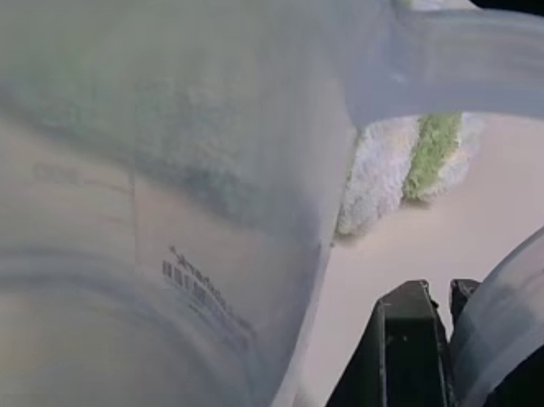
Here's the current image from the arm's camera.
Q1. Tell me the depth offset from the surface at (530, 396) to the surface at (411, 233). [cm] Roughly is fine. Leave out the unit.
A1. 13

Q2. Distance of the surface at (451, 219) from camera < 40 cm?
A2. yes

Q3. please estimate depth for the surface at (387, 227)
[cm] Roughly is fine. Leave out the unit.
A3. 20

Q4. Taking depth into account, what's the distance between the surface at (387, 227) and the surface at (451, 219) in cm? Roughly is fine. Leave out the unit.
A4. 2

